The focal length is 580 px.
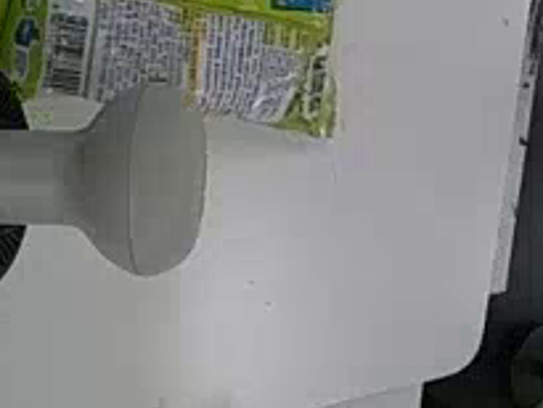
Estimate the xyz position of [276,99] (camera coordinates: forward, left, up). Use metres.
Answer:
(0.332, -0.002, 0.060)

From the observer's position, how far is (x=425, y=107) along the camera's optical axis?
47.7 centimetres

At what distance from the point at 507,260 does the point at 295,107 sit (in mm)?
1869

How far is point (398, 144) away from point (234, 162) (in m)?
0.155

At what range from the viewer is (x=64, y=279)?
320 mm

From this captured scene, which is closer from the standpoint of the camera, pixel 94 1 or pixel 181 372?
pixel 94 1

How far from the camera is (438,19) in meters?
0.469

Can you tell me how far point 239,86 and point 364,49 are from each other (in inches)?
6.00

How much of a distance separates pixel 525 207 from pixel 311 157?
1836 millimetres

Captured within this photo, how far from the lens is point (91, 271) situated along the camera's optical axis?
0.328 meters

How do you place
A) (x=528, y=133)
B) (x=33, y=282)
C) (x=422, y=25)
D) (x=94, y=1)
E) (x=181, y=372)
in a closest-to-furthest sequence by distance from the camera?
(x=94, y=1) < (x=33, y=282) < (x=181, y=372) < (x=422, y=25) < (x=528, y=133)

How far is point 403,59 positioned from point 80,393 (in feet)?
1.088

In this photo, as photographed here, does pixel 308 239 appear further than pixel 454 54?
No

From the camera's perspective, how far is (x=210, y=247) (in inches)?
14.73

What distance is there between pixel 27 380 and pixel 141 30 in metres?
0.206

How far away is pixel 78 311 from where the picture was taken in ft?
1.078

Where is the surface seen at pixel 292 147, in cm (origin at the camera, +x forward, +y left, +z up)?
(40.1, -1.3, 4.0)

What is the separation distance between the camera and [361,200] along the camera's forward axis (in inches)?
17.76

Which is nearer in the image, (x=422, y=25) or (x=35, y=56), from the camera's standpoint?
(x=35, y=56)

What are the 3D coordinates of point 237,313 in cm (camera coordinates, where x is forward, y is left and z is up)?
(39.8, 2.5, -7.5)

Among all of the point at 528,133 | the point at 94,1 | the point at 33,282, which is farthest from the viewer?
the point at 528,133

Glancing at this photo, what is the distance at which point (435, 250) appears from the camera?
517 millimetres

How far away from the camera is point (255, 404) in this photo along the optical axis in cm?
42.5
